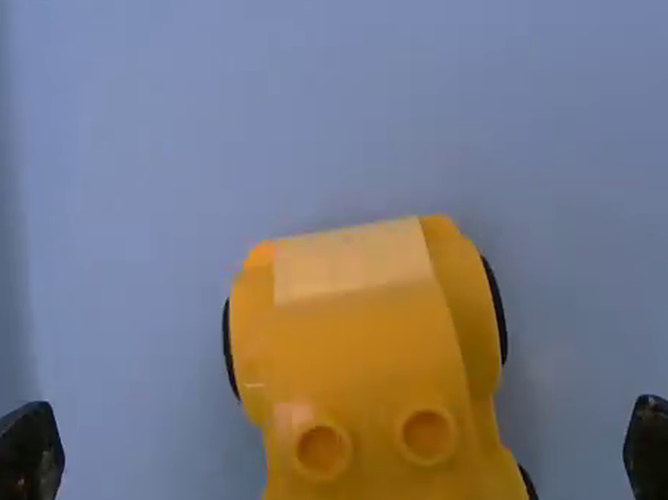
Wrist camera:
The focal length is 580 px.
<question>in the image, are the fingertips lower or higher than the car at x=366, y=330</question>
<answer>In the image, the fingertips appear lower than the car at x=366, y=330.</answer>
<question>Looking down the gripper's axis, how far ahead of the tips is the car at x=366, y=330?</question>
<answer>The forward distance from the fingertips along the gripper's pointing direction to the car at x=366, y=330 is 1.7 centimetres.</answer>
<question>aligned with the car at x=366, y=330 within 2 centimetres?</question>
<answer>yes</answer>
